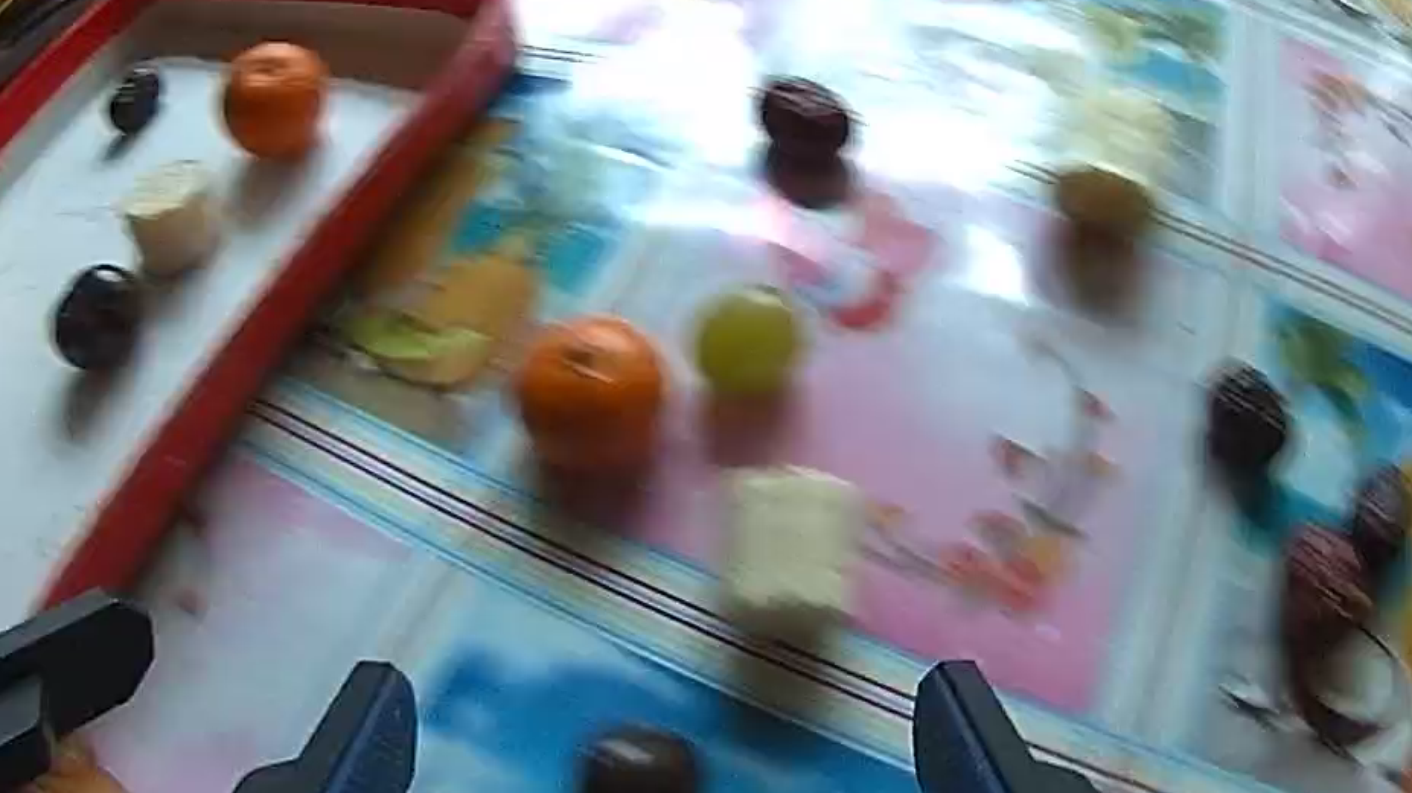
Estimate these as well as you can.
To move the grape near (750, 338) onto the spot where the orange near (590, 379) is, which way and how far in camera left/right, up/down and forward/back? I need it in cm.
left 3.3 centimetres, down 0.9 centimetres, back 1.0 centimetres
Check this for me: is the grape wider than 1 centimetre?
yes
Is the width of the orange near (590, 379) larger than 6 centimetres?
no
